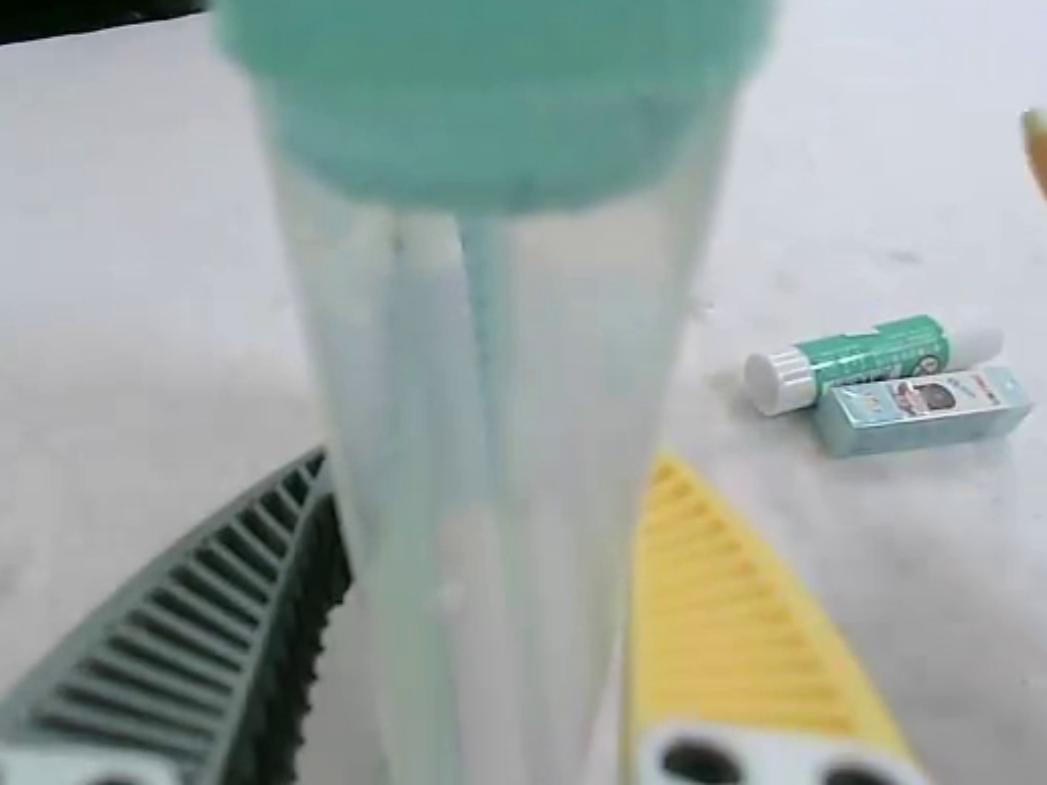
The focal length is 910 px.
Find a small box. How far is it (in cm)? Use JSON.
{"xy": [972, 404], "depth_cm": 27.2}
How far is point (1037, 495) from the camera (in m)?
0.268
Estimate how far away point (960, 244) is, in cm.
34.6
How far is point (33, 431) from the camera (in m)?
0.290
